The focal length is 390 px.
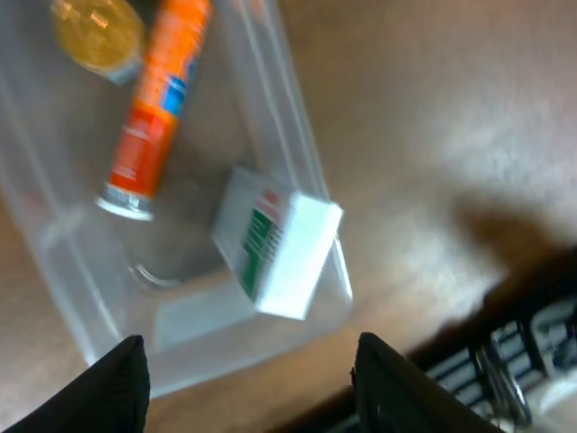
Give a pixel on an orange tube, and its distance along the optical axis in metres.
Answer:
(155, 108), 0.221 metres

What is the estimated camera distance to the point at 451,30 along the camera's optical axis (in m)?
0.29

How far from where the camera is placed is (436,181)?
1.023ft

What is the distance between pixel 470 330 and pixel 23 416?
36.3 centimetres

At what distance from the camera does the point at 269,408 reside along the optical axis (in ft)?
1.04

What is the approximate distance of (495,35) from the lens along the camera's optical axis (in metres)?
0.30

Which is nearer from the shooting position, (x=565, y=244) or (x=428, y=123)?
(x=428, y=123)

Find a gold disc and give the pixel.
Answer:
(97, 28)

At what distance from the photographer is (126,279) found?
0.27 m

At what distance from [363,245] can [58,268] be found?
22.3 cm

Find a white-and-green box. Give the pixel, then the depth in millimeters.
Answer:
(275, 241), 161 millimeters

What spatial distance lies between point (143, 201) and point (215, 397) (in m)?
0.17

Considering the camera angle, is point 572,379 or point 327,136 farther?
point 572,379

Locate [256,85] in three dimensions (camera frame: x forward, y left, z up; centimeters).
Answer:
(26.5, 2.2, 8.9)

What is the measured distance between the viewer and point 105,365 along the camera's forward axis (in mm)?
73

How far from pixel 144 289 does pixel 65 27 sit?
6.79 inches

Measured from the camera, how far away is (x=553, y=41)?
312 millimetres

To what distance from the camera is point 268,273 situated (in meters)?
0.16

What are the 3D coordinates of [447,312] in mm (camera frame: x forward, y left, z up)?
(338, -133, -80)

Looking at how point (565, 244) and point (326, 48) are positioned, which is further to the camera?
point (565, 244)
